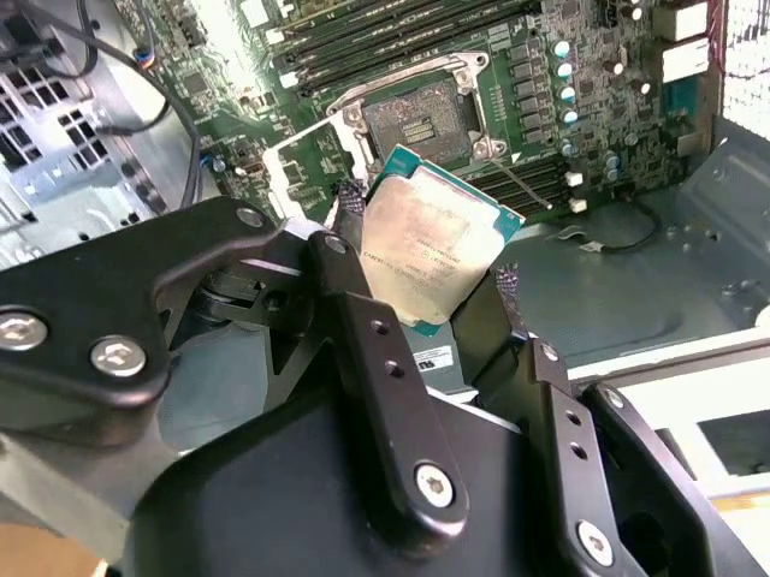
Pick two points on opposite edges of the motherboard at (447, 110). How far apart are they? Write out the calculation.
True size ≈ 31.1 cm
Edge pixels: (191, 110), (697, 110)
Size in the image = 697 - 191 = 506 px
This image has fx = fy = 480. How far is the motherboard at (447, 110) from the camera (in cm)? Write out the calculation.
Depth = focal length * true size / size in the image = 480 * 31.1 / 506 = 29.5 cm
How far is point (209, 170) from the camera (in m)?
0.325
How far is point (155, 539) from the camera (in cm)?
5.0
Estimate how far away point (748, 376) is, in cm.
21.8
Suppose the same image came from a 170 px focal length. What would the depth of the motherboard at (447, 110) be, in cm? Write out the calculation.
Depth = focal length * true size / size in the image = 170 * 31.1 / 506 = 10.4 cm
